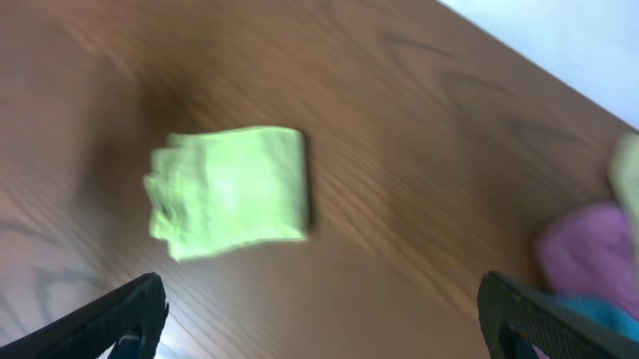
Question: How far is the purple cloth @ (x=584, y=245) displaced sideways from the gripper fingers in metres?
Answer: Right 0.307 metres

Question: Please estimate how far the purple cloth lies ahead of the gripper tips along its pointing axis. I need it in metres.
Answer: 0.234 metres

